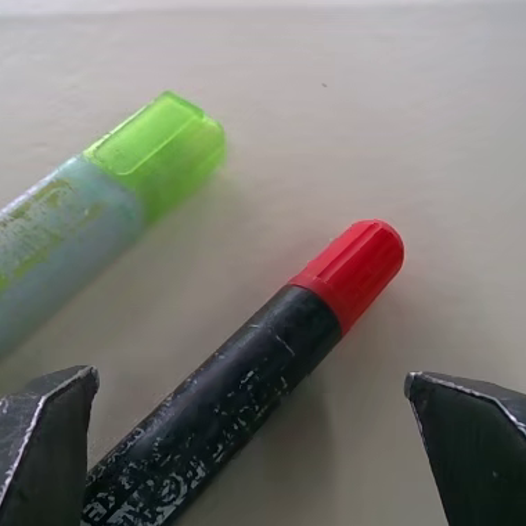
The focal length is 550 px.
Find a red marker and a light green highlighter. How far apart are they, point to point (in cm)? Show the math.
Red marker: at (233, 388), depth ~ 11.0 cm
Light green highlighter: at (11, 278), depth ~ 11.6 cm
Gap across the image ~ 5.2 cm
Depth gap = 11.6 - 11.0 = 0.6 cm
Straight-line distance = sqrt(gap across the image**2 + depth gap**2) = sqrt(5.2**2 + 0.6**2) = 5.2 cm
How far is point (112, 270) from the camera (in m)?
0.132
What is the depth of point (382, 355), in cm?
12.9
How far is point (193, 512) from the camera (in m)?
0.109
